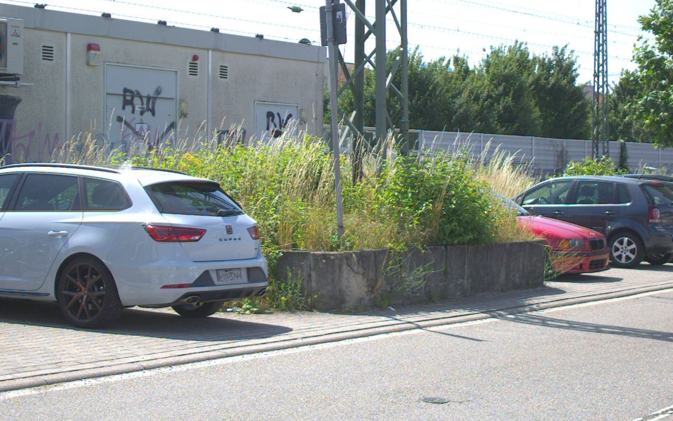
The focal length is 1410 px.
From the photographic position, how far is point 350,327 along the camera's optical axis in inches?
532

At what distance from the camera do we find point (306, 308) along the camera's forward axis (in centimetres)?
1454

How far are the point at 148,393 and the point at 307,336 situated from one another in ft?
10.5

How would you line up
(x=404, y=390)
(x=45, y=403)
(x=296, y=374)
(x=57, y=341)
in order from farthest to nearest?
1. (x=57, y=341)
2. (x=296, y=374)
3. (x=404, y=390)
4. (x=45, y=403)

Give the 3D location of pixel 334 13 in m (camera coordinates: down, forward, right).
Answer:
(-2.05, 14.79, -0.02)

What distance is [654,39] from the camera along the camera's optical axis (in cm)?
3257

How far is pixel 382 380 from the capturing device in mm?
10620

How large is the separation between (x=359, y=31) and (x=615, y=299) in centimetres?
461

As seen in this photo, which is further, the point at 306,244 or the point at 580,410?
the point at 306,244

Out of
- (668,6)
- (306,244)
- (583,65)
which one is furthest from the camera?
(583,65)

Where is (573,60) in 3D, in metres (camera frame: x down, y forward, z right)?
(-8.34, 79.43, 13.32)

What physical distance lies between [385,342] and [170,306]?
205 cm

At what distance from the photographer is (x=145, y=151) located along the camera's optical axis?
69.3 ft

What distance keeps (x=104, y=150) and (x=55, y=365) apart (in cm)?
1022

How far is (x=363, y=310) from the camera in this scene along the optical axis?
47.3 ft

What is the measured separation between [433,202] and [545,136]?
54.3 metres

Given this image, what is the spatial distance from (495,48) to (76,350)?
66.0 metres

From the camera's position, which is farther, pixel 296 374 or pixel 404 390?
pixel 296 374

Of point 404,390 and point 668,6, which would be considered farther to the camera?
point 668,6

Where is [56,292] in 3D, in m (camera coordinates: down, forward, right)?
(0.73, 12.71, -2.52)

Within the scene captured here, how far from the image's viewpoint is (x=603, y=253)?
1994 centimetres

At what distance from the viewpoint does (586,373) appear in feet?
36.9

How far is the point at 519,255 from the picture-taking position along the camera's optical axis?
56.4ft
